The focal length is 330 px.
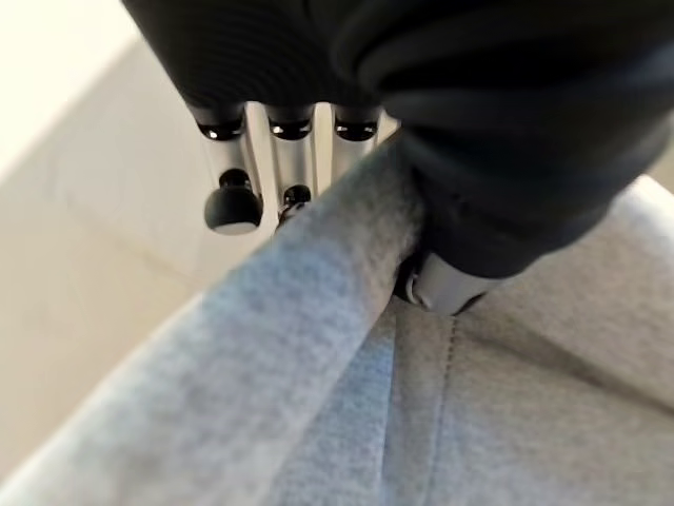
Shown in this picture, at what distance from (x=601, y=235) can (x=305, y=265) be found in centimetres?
8.3

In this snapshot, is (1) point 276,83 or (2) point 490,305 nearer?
(1) point 276,83

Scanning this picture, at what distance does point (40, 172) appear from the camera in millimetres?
206

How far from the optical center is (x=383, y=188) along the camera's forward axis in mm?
74

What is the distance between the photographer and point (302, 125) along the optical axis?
113 mm

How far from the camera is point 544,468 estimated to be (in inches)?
3.33

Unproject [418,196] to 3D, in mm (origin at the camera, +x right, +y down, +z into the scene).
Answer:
(18, -17, 76)

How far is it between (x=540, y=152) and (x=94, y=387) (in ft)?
0.719

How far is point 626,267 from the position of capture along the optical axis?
8.9 cm

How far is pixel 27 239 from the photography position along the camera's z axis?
0.189m

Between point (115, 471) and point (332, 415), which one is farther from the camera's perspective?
point (332, 415)

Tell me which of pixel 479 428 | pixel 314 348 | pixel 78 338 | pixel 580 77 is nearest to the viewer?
pixel 580 77

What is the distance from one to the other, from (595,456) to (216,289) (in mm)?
102

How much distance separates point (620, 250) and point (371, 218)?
0.072 m

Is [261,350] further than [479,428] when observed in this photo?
No

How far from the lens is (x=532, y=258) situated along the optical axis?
0.232ft

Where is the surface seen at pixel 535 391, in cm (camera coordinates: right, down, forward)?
(5.4, 3.4, 9.1)

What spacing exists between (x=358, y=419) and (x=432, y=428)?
23 mm

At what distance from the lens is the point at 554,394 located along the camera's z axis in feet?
0.299

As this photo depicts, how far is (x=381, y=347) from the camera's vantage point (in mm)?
89

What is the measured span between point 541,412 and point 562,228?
0.182ft

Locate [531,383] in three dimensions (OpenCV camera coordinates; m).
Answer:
(0.053, 0.032, 0.092)

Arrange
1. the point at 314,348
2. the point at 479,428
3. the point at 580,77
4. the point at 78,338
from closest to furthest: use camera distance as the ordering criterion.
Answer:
the point at 580,77, the point at 314,348, the point at 479,428, the point at 78,338
